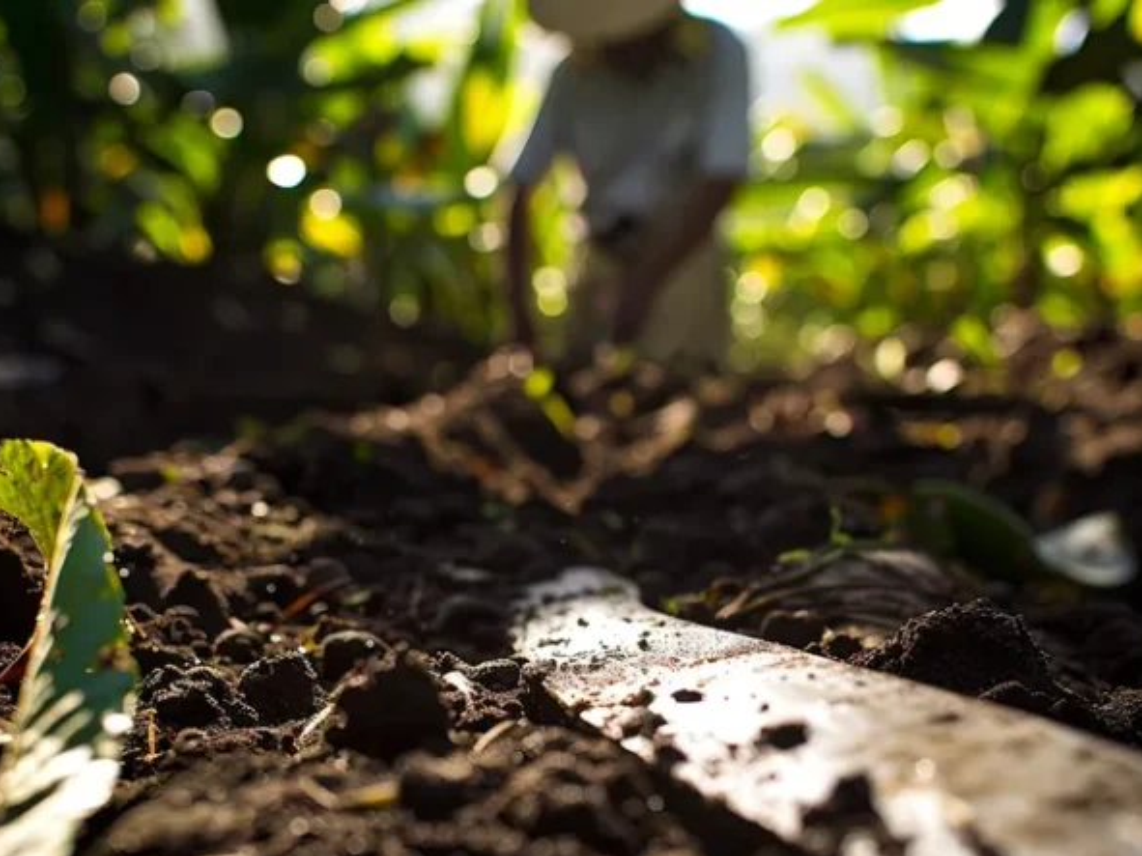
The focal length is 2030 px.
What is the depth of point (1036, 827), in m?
1.642
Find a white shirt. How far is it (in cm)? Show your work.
Position in the image: (646, 126)
Edges: (509, 176), (750, 85)
Span in the image = sqrt((750 - 509)**2 + (176 - 85)**2) = 258 px
Actual span ~ 50.0 cm
Distance = focal length * actual span / span in the image = 2030 * 50.0 / 258 = 393.4 cm
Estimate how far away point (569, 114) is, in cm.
396.0
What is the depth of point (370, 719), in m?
1.832
